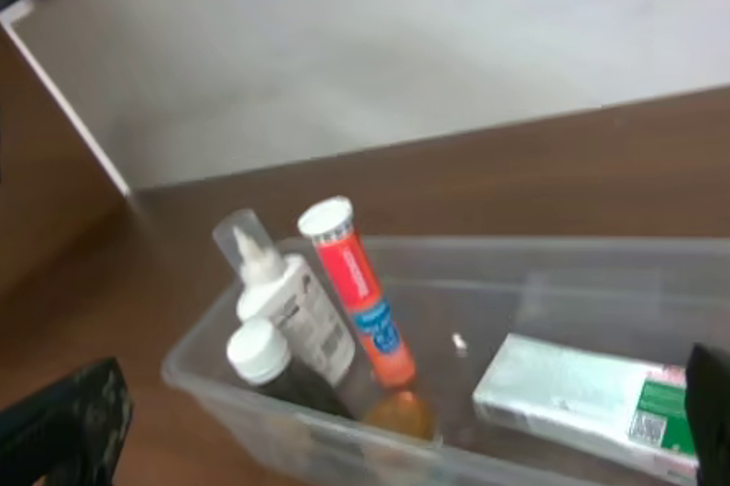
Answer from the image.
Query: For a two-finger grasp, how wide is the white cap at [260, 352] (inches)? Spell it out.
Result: One inch
